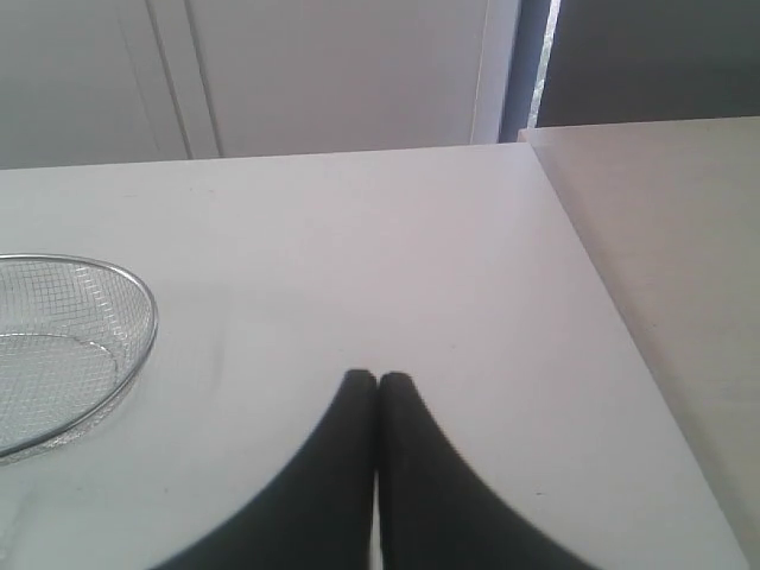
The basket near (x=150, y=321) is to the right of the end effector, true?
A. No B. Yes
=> A. No
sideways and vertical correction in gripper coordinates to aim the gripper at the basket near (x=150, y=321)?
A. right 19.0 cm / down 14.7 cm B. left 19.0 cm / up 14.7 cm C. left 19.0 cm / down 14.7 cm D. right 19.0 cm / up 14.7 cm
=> C. left 19.0 cm / down 14.7 cm
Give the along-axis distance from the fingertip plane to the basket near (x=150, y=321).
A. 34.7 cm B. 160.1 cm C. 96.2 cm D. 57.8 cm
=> A. 34.7 cm
